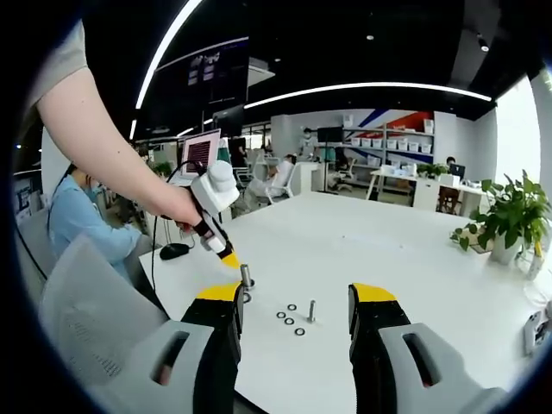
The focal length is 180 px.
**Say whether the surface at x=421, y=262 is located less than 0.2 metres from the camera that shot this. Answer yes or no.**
No

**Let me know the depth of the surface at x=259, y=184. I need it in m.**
2.662

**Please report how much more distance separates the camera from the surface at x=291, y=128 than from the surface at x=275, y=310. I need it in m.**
5.829

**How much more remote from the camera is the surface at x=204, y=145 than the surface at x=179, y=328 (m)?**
0.741

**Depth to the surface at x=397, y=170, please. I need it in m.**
2.824

